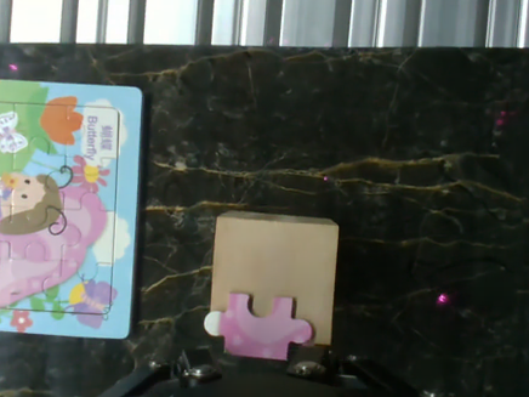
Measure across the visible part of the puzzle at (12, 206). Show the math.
True size ≈ 14.6 cm
Endpoints: (6, 329), (20, 82)
Apparent size = √((20 − 6)² + (329 − 82)²) = 247 px
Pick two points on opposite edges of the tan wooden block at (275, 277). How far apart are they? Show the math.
True size ≈ 5.8 cm
Endpoints: (213, 272), (334, 282)
Apparent size = √((334 − 213)² + (282 − 272)²) = 121 px
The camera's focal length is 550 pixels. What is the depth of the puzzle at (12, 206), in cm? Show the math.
Depth = focal length × true size ÷ apparent size = 550 × 14.6 ÷ 247 = 32.5 cm
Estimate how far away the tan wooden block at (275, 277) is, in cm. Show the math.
Depth = focal length × true size ÷ apparent size = 550 × 5.8 ÷ 121 = 26.4 cm
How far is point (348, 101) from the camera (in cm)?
31.9
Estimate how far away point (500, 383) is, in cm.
32.1
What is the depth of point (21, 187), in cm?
32.3
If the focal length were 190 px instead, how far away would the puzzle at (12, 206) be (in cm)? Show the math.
Depth = focal length × true size ÷ apparent size = 190 × 14.6 ÷ 247 = 11.2 cm
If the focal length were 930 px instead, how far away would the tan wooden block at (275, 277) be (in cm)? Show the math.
Depth = focal length × true size ÷ apparent size = 930 × 5.8 ÷ 121 = 44.6 cm
